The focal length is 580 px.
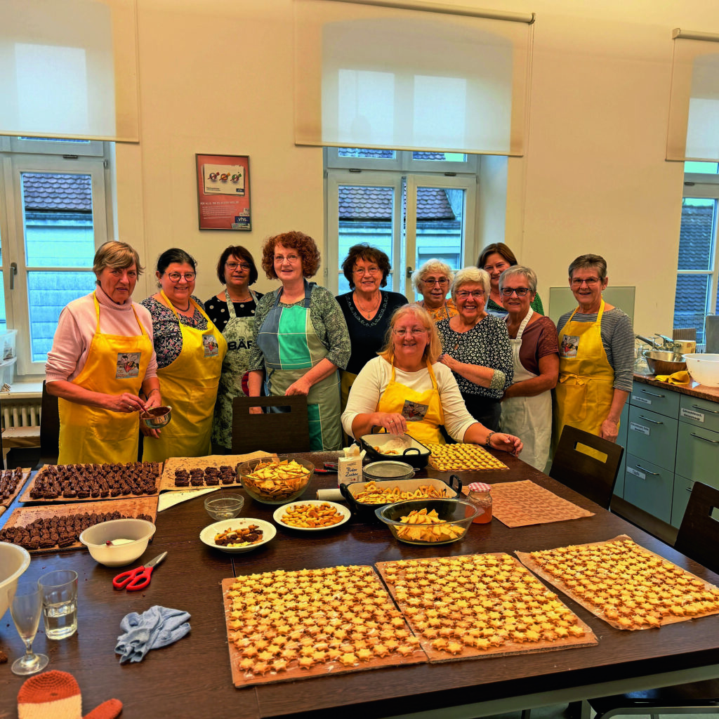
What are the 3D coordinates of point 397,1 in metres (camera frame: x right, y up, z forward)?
(0.24, 2.28, 3.71)

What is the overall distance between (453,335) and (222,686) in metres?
2.02

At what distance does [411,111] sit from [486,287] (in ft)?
5.84

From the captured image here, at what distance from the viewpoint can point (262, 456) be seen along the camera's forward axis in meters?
2.19

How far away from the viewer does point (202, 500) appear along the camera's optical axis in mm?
1795

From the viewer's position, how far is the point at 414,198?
4.41m

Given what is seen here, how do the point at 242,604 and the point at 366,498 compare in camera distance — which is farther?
the point at 366,498

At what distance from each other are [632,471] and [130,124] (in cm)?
376

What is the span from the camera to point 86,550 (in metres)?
1.46

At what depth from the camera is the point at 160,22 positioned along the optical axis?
341 cm

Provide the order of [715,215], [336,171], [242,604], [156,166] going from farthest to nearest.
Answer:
1. [715,215]
2. [336,171]
3. [156,166]
4. [242,604]

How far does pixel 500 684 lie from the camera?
1007mm

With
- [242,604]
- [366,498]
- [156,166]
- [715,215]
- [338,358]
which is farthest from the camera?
[715,215]

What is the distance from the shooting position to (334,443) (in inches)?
116

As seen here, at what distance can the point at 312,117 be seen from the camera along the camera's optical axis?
3.70m

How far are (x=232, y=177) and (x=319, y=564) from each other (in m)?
2.84

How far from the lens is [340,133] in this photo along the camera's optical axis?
3.78 meters

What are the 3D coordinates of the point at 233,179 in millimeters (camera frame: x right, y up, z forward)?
(-784, 1121, 3627)

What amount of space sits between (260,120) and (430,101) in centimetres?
116

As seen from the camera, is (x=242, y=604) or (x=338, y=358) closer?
(x=242, y=604)

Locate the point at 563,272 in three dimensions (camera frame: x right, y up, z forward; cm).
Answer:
(152, 65, 435)

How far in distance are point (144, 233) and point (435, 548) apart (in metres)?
2.82

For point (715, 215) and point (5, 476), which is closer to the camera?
point (5, 476)
